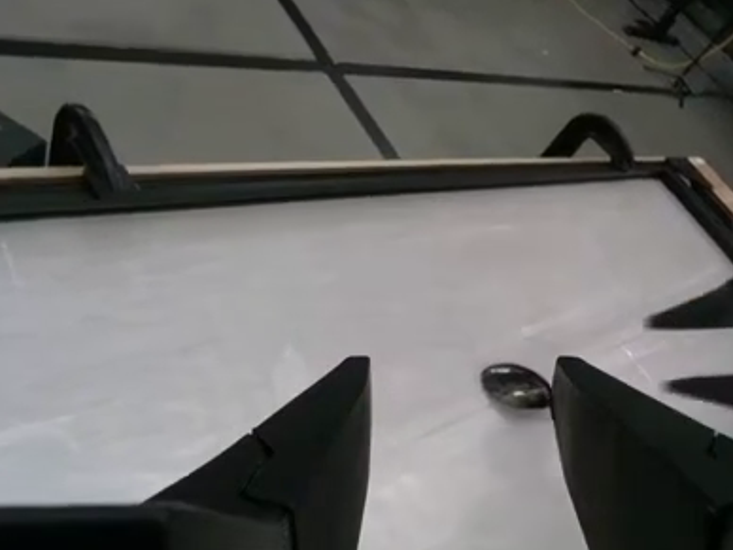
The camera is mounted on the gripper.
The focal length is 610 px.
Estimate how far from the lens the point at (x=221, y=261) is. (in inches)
Maybe 16.1 inches.
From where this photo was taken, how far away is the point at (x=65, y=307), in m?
That's 0.345 meters.
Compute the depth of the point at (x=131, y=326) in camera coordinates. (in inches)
It's about 14.0 inches away.
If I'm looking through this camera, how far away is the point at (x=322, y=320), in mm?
413 millimeters from the camera.
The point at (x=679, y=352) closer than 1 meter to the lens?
yes
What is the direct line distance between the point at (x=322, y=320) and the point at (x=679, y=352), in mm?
roughly 367 millimeters
